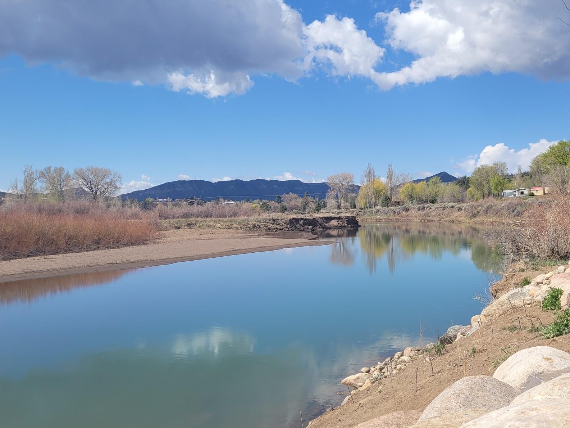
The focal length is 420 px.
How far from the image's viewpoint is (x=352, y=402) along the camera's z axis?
680 cm

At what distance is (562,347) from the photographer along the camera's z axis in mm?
5363

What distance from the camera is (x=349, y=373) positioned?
874 centimetres

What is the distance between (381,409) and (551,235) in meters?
12.3

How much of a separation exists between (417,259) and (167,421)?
2286 centimetres

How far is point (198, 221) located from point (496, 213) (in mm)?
38050

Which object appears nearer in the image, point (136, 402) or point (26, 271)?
point (136, 402)

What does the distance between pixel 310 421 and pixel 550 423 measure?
5542 mm

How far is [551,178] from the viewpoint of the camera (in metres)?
35.0

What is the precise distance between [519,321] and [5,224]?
92.2ft

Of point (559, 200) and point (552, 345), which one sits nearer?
point (552, 345)

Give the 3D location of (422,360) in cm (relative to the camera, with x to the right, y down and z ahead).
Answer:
(252, 269, 780)

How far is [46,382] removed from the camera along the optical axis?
8.89 meters

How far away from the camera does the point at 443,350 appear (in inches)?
313

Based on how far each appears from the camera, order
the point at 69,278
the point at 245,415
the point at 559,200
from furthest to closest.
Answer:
the point at 69,278 > the point at 559,200 > the point at 245,415

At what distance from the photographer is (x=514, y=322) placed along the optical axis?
7.52 meters

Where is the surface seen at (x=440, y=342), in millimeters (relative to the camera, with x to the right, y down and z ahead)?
(3357, 2778, 9161)

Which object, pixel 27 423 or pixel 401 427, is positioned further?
pixel 27 423

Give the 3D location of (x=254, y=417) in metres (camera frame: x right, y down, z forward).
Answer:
(-0.51, 3.41, 7.12)

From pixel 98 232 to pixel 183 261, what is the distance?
323 inches

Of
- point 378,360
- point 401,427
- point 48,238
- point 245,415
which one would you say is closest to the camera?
point 401,427

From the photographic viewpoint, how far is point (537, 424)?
181 centimetres

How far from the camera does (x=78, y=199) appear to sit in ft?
202
